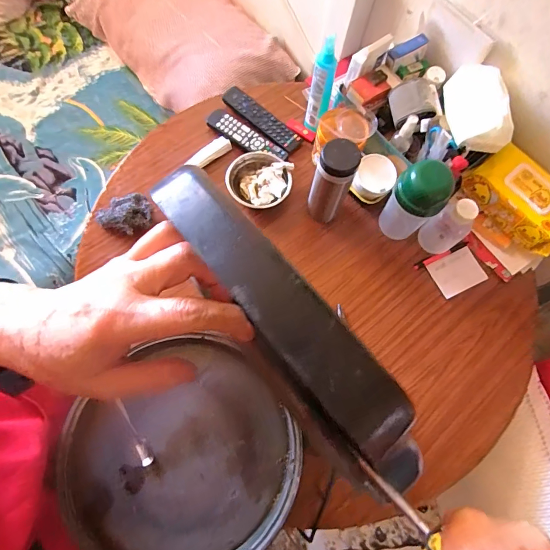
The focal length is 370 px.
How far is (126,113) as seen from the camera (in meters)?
1.11

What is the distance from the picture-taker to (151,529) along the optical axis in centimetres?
52.4

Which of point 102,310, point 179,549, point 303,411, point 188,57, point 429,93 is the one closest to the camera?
point 102,310

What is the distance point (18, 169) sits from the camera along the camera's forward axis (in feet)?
3.31

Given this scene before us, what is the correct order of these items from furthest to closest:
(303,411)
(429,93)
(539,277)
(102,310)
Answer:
(539,277), (429,93), (303,411), (102,310)

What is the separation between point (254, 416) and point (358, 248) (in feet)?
1.21

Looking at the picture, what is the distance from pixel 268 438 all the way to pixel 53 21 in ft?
4.29

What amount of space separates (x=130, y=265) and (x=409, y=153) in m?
0.64

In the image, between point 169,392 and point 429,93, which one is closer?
point 169,392

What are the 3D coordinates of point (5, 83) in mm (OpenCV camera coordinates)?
(-757, -536, 1051)

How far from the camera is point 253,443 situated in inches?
22.06

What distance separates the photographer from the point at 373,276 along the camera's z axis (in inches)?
27.88

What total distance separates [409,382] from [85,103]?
1.12 metres

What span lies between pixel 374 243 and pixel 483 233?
222mm

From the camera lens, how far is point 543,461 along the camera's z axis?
66.5 centimetres

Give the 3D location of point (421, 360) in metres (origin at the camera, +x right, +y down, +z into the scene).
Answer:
(0.263, 0.154, 0.671)

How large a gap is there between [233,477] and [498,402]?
464 mm

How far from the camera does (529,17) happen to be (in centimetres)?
58.0

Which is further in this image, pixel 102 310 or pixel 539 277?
pixel 539 277

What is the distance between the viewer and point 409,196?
24.30 inches

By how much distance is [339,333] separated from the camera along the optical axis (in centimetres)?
17.3

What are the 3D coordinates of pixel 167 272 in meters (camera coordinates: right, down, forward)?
(-0.063, -0.002, 0.217)

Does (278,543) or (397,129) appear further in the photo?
(278,543)
